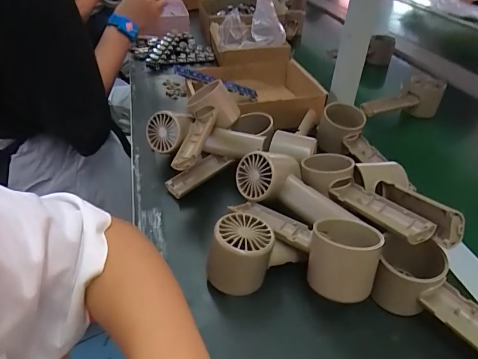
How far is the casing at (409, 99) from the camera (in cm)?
64.4
